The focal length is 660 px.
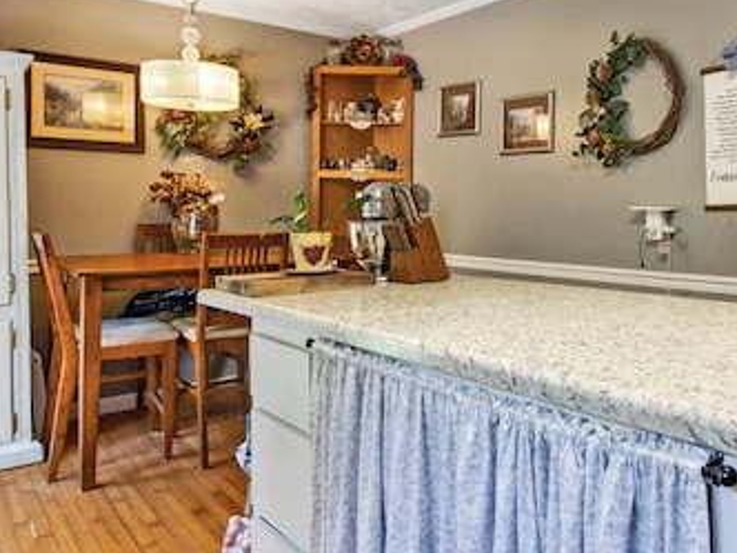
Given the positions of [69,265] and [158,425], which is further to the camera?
[158,425]

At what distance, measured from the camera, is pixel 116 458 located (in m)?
3.33

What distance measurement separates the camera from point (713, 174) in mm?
2478

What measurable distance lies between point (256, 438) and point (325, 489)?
41 cm

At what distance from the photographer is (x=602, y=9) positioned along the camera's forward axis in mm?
2872

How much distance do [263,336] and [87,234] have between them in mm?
2462

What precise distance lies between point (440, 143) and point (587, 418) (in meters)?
3.32

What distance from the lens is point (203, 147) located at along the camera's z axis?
407 centimetres

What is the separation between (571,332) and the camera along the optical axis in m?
1.20

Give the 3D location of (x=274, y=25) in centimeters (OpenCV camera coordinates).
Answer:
(-58, -161, 424)

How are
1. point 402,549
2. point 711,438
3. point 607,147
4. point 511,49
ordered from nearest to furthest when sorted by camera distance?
point 711,438 < point 402,549 < point 607,147 < point 511,49

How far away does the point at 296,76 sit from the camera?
14.3 ft

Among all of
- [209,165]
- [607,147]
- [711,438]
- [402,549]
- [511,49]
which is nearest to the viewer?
[711,438]

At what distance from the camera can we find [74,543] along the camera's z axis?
2562 mm

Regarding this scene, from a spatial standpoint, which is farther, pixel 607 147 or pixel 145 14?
pixel 145 14

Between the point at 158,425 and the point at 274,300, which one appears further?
the point at 158,425

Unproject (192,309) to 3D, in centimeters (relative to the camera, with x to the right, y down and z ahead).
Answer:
(-87, 15, 365)

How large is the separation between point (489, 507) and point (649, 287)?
2079 millimetres

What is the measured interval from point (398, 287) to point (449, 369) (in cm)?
85

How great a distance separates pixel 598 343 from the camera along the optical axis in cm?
109

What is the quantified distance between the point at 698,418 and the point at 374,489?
2.33 feet

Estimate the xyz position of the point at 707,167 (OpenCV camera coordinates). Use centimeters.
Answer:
(141, -45, 250)

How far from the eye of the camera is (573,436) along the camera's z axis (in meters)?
0.87
